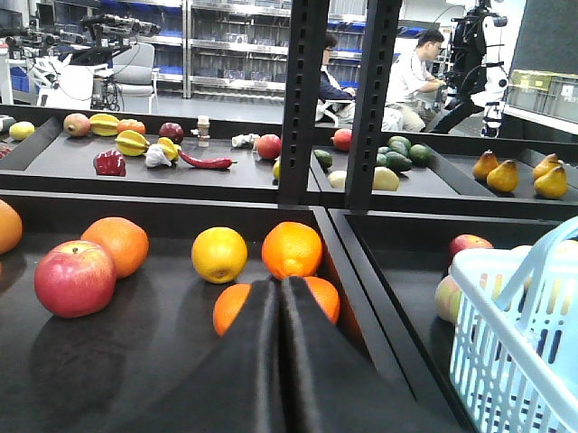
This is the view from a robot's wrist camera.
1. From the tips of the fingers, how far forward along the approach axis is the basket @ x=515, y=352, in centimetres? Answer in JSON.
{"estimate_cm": 17.3}
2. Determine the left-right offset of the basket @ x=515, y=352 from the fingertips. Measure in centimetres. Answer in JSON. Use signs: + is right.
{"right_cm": 18.4}
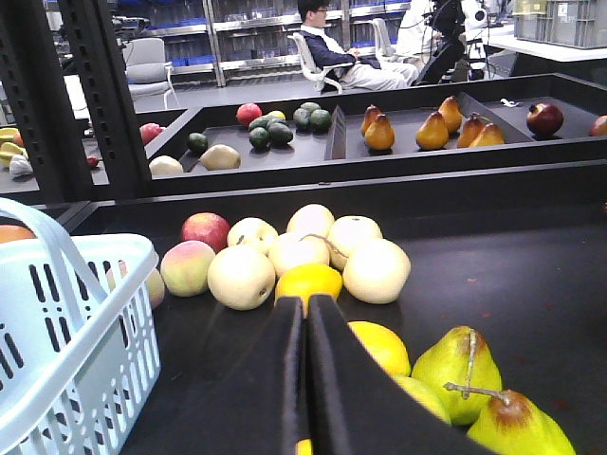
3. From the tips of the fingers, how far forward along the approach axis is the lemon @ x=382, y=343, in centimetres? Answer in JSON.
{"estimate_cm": 26.3}
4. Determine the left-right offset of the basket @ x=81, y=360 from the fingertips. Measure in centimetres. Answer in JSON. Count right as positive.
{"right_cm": -15.1}
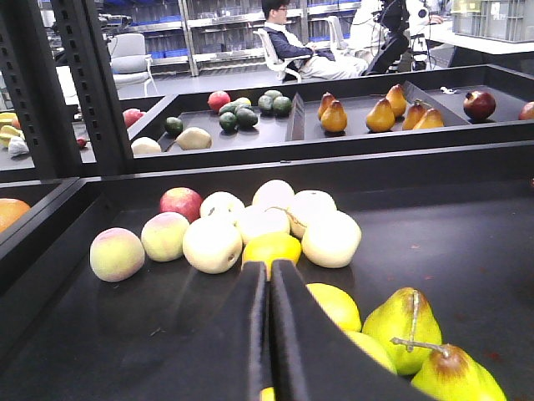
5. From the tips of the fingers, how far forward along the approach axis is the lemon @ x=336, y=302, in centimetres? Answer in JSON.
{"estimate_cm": 26.4}
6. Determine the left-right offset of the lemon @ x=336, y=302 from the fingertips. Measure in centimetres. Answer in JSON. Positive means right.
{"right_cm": 7.8}
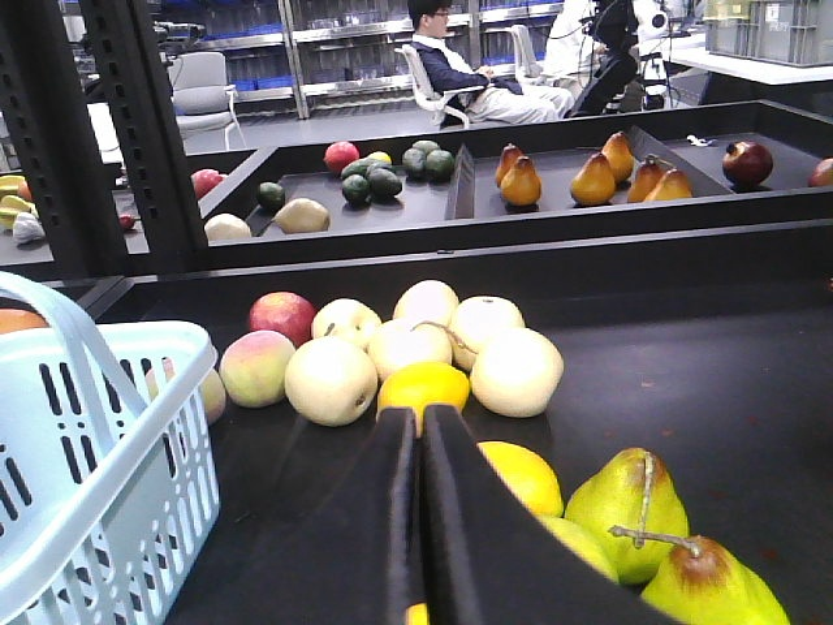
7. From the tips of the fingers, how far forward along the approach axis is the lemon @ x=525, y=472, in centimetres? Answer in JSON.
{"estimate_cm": 26.3}
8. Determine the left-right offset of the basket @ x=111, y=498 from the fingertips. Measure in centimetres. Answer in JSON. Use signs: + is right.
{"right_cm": -15.1}
